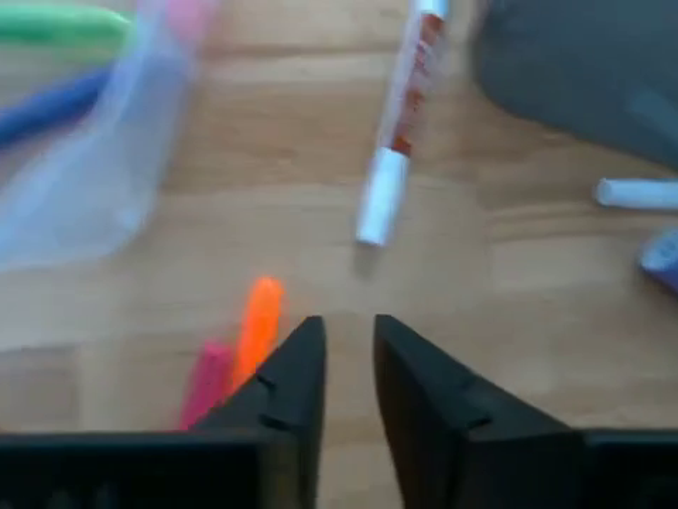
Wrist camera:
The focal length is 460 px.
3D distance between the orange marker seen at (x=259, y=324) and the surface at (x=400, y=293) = 0.048 metres
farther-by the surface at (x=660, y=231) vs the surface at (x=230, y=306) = 0.027 metres
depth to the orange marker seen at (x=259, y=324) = 0.146 metres
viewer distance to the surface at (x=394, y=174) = 0.160 metres
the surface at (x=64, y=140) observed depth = 0.143 metres
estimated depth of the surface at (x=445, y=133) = 0.164 metres
